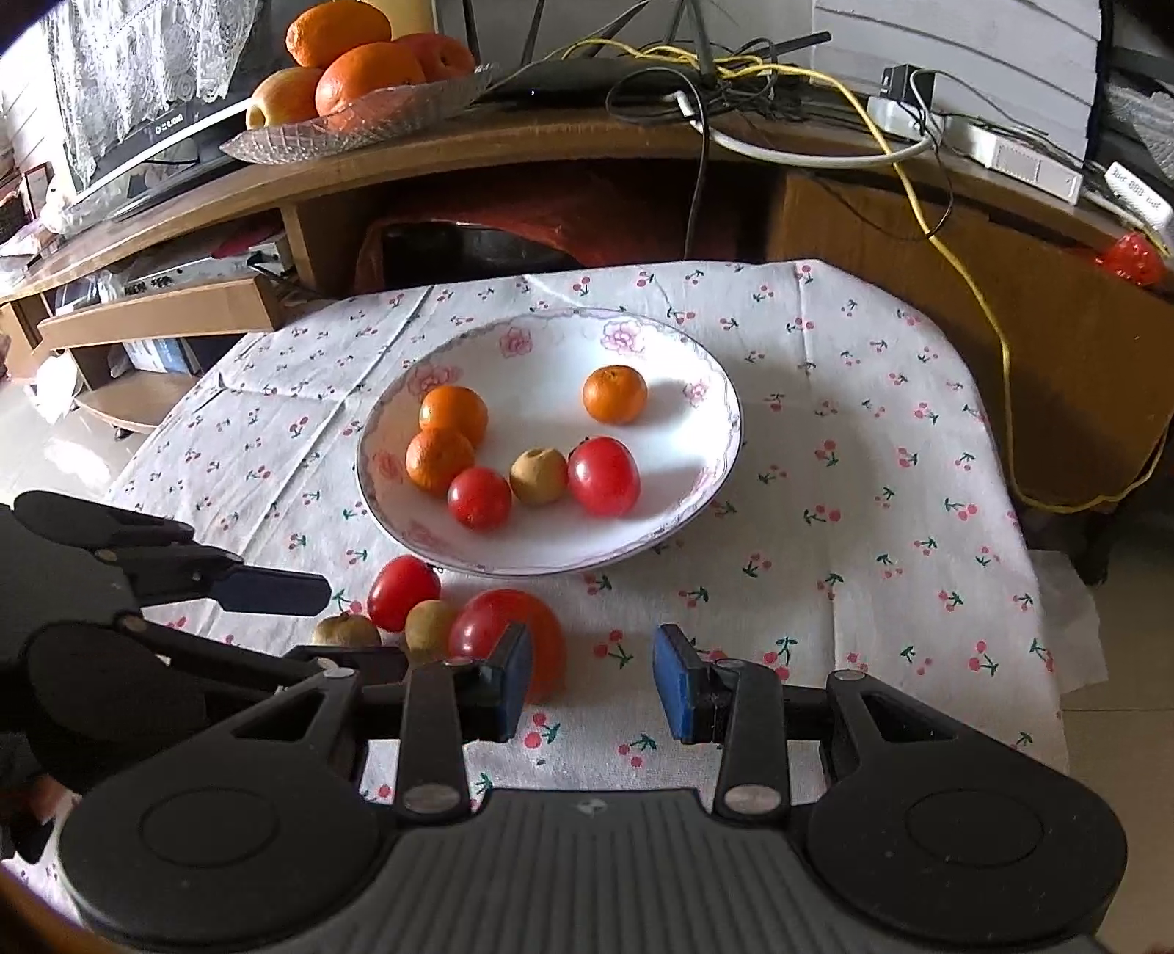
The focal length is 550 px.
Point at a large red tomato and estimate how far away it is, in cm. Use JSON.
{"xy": [486, 614], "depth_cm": 18.1}
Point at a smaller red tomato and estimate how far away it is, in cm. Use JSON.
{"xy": [405, 581], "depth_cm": 21.1}
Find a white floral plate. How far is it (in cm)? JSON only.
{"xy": [527, 365], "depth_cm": 31.0}
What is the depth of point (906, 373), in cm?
29.3
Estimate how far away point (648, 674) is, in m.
0.20
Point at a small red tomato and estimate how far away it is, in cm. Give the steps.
Location: (605, 478)
Endpoints: (604, 437), (604, 516)
Span in pixels = 516 − 437 = 79 px
Actual span ≈ 3.4 cm
Depth = focal length × actual span ÷ span in pixels = 550 × 3.4 ÷ 79 = 23.7 cm
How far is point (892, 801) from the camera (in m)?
0.05
